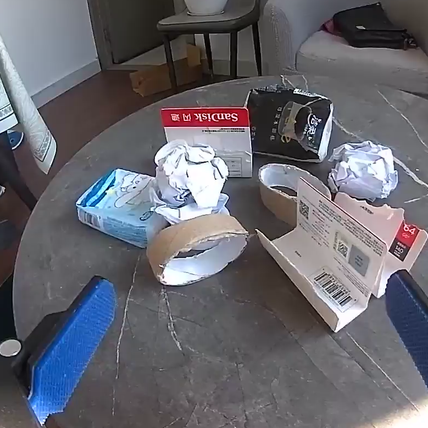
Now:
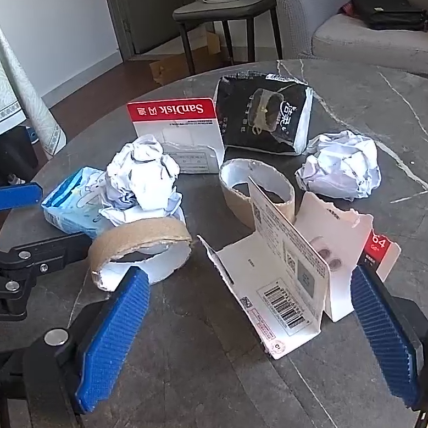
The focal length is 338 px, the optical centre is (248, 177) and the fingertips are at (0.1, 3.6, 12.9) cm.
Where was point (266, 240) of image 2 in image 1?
[311, 233]
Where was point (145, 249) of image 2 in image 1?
[201, 244]
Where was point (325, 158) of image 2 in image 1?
[353, 164]
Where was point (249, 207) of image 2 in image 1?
[293, 205]
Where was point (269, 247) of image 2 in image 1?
[314, 239]
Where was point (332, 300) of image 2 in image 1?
[380, 278]
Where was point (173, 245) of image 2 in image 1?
[232, 239]
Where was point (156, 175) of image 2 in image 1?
[210, 175]
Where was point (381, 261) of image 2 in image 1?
[410, 247]
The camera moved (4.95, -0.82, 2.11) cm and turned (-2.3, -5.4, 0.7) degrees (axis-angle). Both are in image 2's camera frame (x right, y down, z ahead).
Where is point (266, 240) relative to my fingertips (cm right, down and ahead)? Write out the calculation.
Match in image 1: (311, 233)
Lens distortion: small
Without the rotation = (311, 233) rotated by (2.3, 5.4, -0.7) degrees = (345, 219)
Parallax in x = 345 - 266 = 79 px
Pixels from centre = 345 - 248 = 97 px
Depth = (focal length * move right - pixels from centre * move ahead) / parallax = (338 * 4.95 - 97 * 2.11) / 79 = (1673.1 - 204.67) / 79 = 1468.43 / 79 = 18.6 cm
Right of the camera = (x - centre x) * depth / focal length = (266 - 248) * 18.6 / 338 = 1.0 cm
Down from the camera = (y - centre y) * depth / focal length = (240 - 177) * 18.6 / 338 = 3.5 cm
Offset = (right, down, depth) - fingertips = (1.0, 3.5, 18.6) - (0.1, 3.6, 12.9) = (0.9, -0.1, 5.7) cm
Between the fingers? no
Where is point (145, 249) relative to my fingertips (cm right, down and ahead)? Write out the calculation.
Match in image 1: (201, 244)
Lens distortion: small
Without the rotation = (201, 244) rotated by (2.3, 5.4, -0.7) degrees = (234, 230)
Parallax in x = 234 - 145 = 89 px
Pixels from centre = 234 - 248 = -14 px
Depth = (focal length * move right - pixels from centre * move ahead) / parallax = (338 * 4.95 - (-14) * 2.11) / 89 = (1673.1 - (-29.54)) / 89 = 1702.64 / 89 = 19.1 cm
Right of the camera: about -6.1 cm
Down from the camera: about 4.3 cm
Offset = (right, down, depth) - fingertips = (-6.1, 4.3, 19.1) - (0.1, 3.6, 12.9) = (-6.2, 0.7, 6.2) cm
Between the fingers? no
